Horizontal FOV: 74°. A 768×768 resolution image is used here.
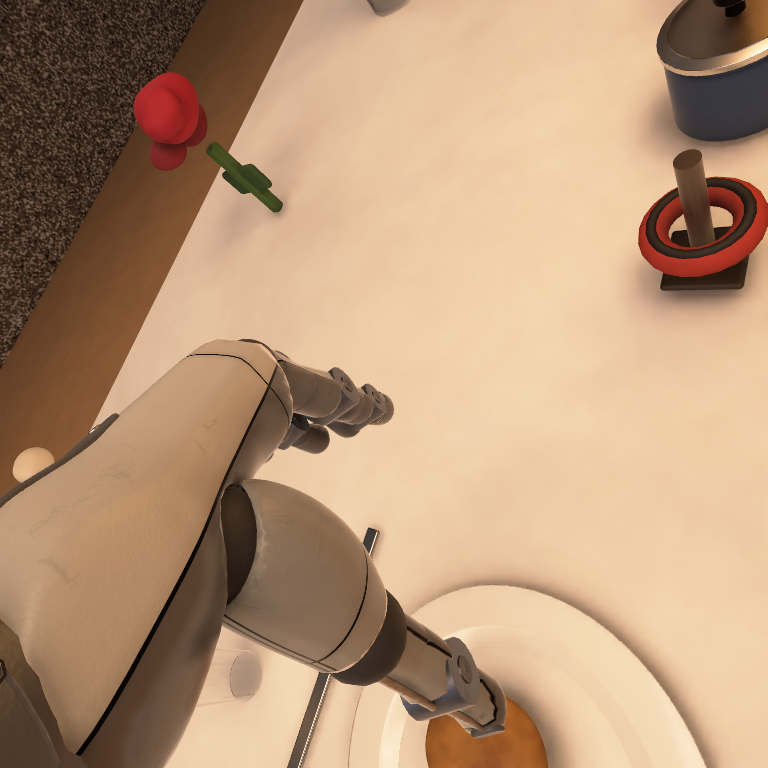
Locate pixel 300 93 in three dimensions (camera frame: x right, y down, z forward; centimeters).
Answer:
(-20.4, -71.1, 124.2)

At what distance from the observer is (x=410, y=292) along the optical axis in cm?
74.0

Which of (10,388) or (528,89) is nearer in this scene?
(528,89)

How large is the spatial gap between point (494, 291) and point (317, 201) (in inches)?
19.57

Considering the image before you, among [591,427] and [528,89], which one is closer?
[591,427]

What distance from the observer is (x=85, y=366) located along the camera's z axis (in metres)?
3.290

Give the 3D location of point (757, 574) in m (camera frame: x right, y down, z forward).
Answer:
(0.289, 0.147, 0.393)

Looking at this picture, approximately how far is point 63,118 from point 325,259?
5.030 m

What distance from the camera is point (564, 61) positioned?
29.45 inches

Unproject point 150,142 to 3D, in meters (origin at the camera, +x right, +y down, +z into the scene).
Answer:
(-2.060, -2.130, 4.479)

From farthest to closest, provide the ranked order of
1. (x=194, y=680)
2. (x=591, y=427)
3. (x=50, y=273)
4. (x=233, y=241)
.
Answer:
(x=50, y=273) → (x=233, y=241) → (x=591, y=427) → (x=194, y=680)

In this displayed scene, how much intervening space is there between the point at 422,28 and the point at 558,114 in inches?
19.41

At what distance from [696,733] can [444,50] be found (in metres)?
1.056

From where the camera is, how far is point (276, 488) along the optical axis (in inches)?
4.02

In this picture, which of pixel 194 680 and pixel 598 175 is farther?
pixel 598 175

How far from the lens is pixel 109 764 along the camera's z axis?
62 millimetres

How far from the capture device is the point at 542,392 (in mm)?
558

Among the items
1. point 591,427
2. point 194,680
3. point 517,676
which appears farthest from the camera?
point 591,427

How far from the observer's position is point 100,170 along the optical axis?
4789 mm

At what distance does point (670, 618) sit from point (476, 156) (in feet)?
2.152

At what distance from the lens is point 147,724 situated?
0.221 ft

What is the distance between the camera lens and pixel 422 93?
0.932 metres

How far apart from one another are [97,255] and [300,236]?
12.558ft
